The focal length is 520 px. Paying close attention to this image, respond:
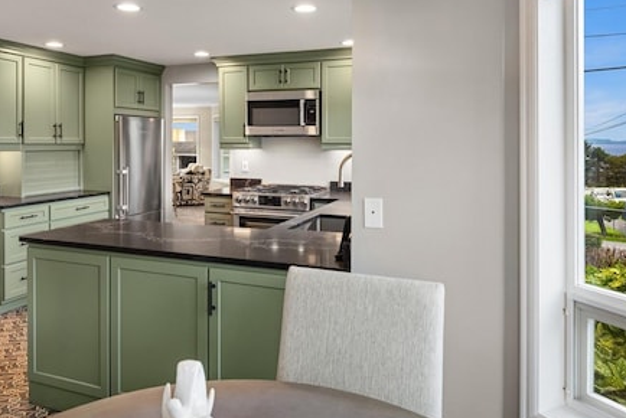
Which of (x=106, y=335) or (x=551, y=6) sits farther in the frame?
(x=106, y=335)

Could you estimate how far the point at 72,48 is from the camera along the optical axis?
4.60 m

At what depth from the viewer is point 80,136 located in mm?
5142

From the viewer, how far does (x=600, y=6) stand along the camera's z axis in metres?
1.79

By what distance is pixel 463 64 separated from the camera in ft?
6.50

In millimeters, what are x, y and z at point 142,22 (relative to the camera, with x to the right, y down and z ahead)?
(-1260, -1375, 3657)

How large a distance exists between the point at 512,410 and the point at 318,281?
0.99 metres

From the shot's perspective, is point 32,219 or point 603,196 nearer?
point 603,196

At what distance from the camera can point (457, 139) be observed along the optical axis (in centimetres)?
201

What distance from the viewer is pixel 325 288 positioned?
1.55 m

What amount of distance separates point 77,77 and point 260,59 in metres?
1.88

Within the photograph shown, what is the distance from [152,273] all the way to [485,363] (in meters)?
1.48

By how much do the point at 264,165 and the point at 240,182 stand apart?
0.34 meters

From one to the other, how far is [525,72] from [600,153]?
371 millimetres

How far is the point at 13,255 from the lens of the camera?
165 inches

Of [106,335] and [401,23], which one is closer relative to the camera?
[401,23]

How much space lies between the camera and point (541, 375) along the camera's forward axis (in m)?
1.92

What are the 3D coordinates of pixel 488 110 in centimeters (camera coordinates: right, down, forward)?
(65, -37, 197)

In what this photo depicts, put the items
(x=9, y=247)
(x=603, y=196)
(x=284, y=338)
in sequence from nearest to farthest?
1. (x=284, y=338)
2. (x=603, y=196)
3. (x=9, y=247)

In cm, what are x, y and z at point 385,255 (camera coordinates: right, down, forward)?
(29, 19, 213)

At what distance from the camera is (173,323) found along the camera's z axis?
241 centimetres

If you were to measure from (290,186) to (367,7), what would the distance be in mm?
3516

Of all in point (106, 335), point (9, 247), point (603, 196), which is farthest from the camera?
point (9, 247)
